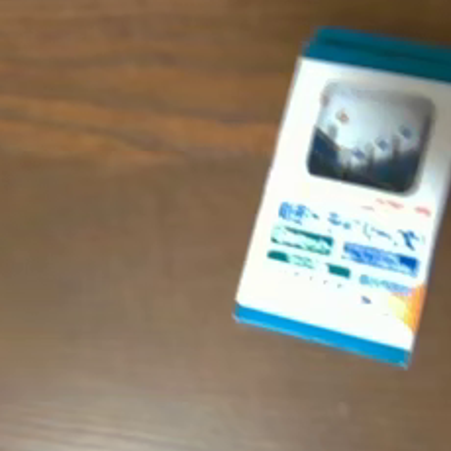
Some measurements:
So how long's the box? Report lengths in mm. No need to be exact. Answer in JSON. -> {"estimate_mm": 143}
For a two-finger grasp, how wide is the box? Report lengths in mm. No need to be exact. Answer in JSON. -> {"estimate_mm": 75}
How far does the camera sit from the box? Report lengths in mm. No need to be exact. Answer in JSON. -> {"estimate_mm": 280}
